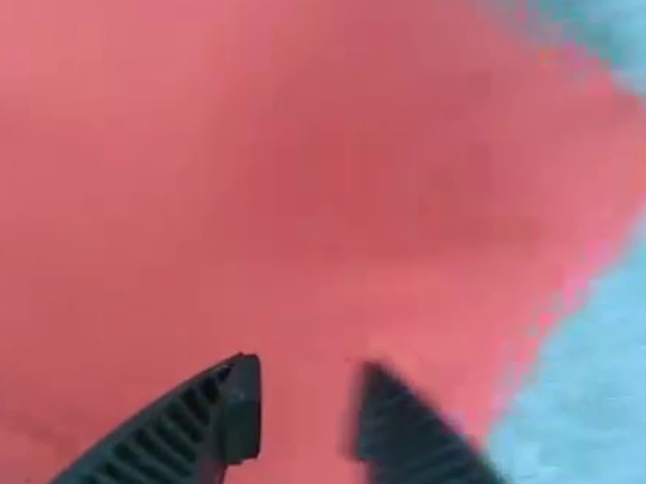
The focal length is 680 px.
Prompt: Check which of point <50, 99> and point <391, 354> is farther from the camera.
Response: point <391, 354>

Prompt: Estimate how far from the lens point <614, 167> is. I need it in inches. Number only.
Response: 8.2

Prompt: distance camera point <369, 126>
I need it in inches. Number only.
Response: 7.5

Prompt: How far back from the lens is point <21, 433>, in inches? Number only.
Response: 7.0

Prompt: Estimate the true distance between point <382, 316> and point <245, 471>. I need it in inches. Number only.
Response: 2.3

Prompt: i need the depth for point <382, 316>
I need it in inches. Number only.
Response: 7.8

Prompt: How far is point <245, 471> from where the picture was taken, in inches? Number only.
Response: 7.6

